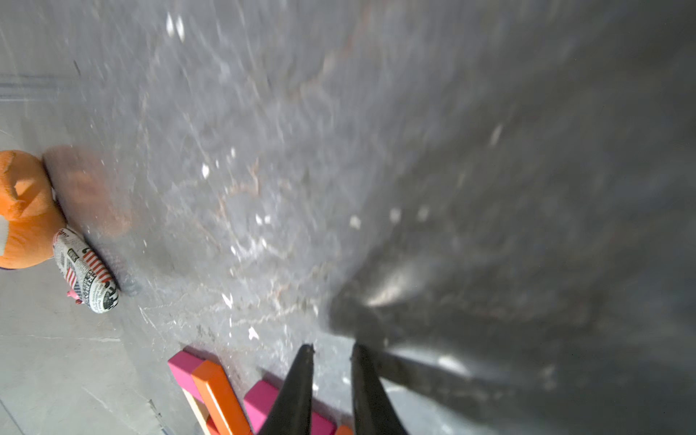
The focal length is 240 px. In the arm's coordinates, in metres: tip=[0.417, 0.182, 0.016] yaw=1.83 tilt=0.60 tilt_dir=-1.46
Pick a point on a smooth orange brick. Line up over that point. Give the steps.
Smooth orange brick: at (208, 376)
Where the gripper would land: (347, 343)
Error right in the picture ≈ -0.118 m
Error up in the picture ≈ -0.097 m
Picture right, in the arm's axes = (cos(yaw), sin(yaw)) = (cos(1.83), sin(1.83)) = (-0.256, 0.967)
Picture up, in the arm's axes = (-sin(yaw), cos(yaw)) = (-0.967, -0.256)
Move = error right × picture right + error up × picture up = -0.118 × (-0.256, 0.967) + (-0.097) × (-0.967, -0.256) = (0.124, -0.089) m
Goal = tip + move = (0.417, 0.182) + (0.124, -0.089) = (0.541, 0.093) m
Length of the move = √(0.124² + (-0.089)²) = 0.153 m
Lined up already (within 0.02 m)? 0.153 ≥ 0.02, so no
